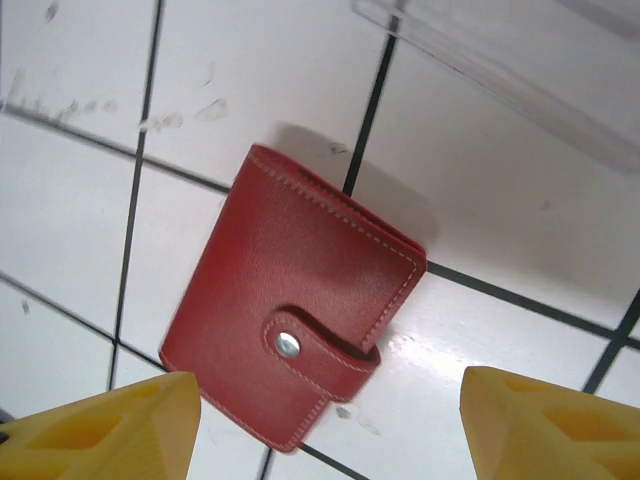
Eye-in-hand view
depth from camera for pixel 498,296
Answer in m.
I'd say 0.135 m.
The red wallet at 291,330 is how far from the camera? Answer in m.
Roughly 0.140 m.
How do pixel 354,226 and pixel 119,362 compare, which is closer to the camera?
That would be pixel 354,226.
Pixel 374,332 is how far from the camera? Answer in m.
Roughly 0.136 m.
I'd like to know how much farther pixel 221,299 is than pixel 580,78 from where the camera is. Answer in m.
0.040 m, approximately.
